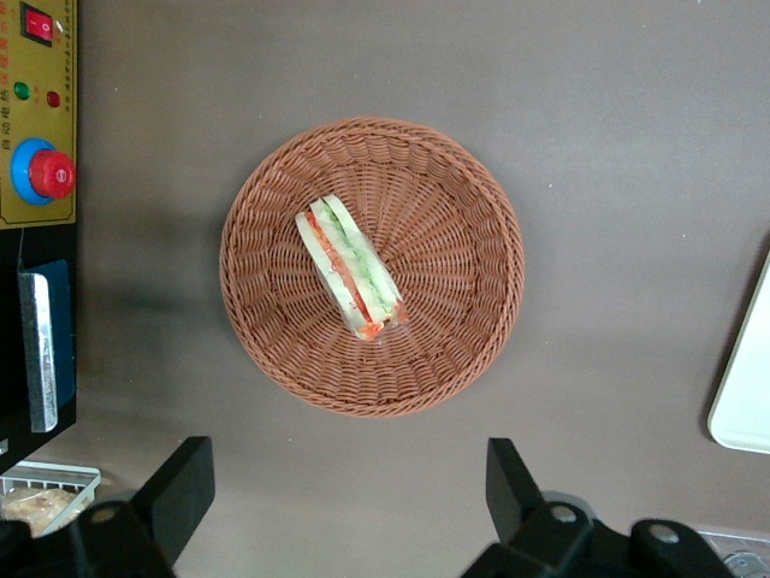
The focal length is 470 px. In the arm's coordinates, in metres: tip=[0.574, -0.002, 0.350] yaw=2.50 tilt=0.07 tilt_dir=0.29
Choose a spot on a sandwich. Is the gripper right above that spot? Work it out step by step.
Sandwich: pixel (349, 267)
Going straight down, the gripper lands at: (384, 296)
Gap right in the picture ≈ -0.031 m
Gap up in the picture ≈ 0.020 m
Picture right, in the arm's axes = (cos(yaw), sin(yaw)) = (cos(2.50), sin(2.50)) = (-0.801, 0.598)
Picture up, in the arm's axes = (-sin(yaw), cos(yaw)) = (-0.598, -0.801)
Move = gap right · picture right + gap up · picture up = -0.031 · (-0.801, 0.598) + 0.020 · (-0.598, -0.801) = (0.013, -0.035) m
Goal = tip + move = (0.574, -0.002) + (0.013, -0.035) = (0.587, -0.037) m
Length of the move = √(0.013² + (-0.035)²) = 0.037 m
Lined up (within 0.02 m)? 0.037 ≥ 0.02, so no
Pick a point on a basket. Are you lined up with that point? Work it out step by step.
Basket: pixel (483, 242)
Going straight down, the gripper lands at: (384, 296)
Gap right in the picture ≈ 0.095 m
Gap up in the picture ≈ 0.033 m
Picture right, in the arm's axes = (cos(yaw), sin(yaw)) = (cos(2.50), sin(2.50)) = (-0.801, 0.598)
Picture up, in the arm's axes = (-sin(yaw), cos(yaw)) = (-0.598, -0.801)
Move = gap right · picture right + gap up · picture up = 0.095 · (-0.801, 0.598) + 0.033 · (-0.598, -0.801) = (-0.096, 0.030) m
Goal = tip + move = (0.574, -0.002) + (-0.096, 0.030) = (0.478, 0.028) m
Length of the move = √((-0.096)² + 0.030²) = 0.101 m
Lined up (within 0.02 m)? 0.101 ≥ 0.02, so no
